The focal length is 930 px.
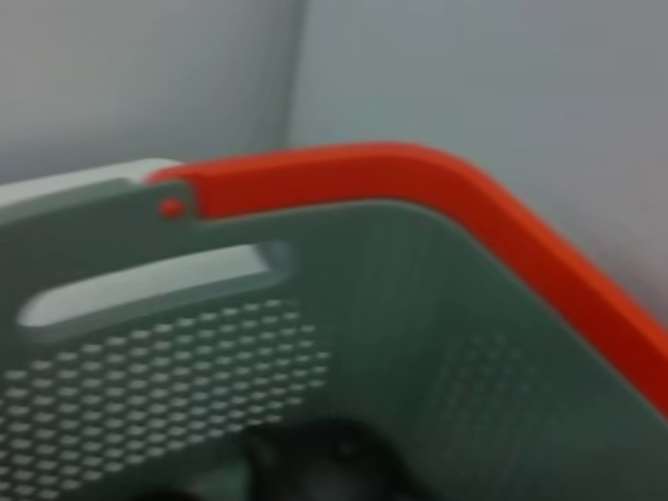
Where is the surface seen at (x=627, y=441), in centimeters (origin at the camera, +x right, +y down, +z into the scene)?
(11.1, 7.2, 35.0)

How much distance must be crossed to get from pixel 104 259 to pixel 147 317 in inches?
1.92

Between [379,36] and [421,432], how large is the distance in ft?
0.764

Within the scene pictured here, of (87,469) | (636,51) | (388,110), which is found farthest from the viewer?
(388,110)

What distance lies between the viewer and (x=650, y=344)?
1.093ft

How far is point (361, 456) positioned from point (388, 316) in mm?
68

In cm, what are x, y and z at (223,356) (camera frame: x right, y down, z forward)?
(-4.9, 4.7, 42.0)

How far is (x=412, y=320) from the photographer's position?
0.431 m

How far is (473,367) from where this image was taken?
16.37 inches

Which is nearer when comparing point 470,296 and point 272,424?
point 470,296

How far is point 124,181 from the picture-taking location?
353mm

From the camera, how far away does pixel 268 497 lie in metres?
0.434

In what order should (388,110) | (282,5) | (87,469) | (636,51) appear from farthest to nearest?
(282,5) → (388,110) → (87,469) → (636,51)

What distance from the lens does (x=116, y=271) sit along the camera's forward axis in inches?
14.03

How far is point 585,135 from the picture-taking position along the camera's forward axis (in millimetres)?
406

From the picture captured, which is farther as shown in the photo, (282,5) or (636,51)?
(282,5)

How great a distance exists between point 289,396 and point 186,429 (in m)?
0.053

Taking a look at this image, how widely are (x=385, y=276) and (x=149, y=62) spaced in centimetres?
30.0

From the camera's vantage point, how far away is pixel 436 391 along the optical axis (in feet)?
1.459

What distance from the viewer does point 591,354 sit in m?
0.358

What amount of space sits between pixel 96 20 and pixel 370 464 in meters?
0.341

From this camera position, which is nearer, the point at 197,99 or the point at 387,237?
the point at 387,237

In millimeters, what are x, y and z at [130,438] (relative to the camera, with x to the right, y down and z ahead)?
(-92, 86, 430)
